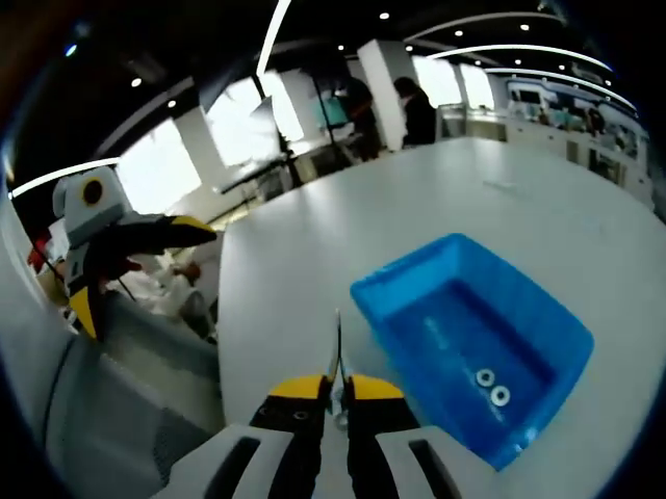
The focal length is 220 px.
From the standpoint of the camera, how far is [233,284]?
1.113 ft

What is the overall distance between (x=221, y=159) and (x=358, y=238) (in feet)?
13.142

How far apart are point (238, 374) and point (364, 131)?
2439 mm

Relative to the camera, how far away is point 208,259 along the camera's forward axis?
0.962 meters

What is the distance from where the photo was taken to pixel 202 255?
0.974m

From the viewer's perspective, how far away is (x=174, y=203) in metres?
3.167

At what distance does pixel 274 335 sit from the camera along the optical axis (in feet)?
0.756

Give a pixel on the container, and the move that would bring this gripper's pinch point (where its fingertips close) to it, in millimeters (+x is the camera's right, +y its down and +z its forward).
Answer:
(468,344), offset (108, 4, 30)

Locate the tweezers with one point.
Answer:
(335, 348)

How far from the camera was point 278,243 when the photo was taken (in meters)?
0.404

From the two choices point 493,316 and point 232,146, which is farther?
point 232,146

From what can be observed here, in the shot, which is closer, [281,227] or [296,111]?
[281,227]

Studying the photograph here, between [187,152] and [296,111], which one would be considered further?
[296,111]

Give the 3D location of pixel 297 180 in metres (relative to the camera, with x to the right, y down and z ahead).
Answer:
(-0.170, -0.377, 0.905)

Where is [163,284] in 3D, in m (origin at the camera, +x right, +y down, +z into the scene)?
(-0.771, 0.079, 0.773)

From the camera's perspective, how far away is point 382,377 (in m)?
0.162

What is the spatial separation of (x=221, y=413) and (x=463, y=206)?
460 mm

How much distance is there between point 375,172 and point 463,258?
0.503 meters

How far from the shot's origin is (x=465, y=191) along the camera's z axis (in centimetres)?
37.3
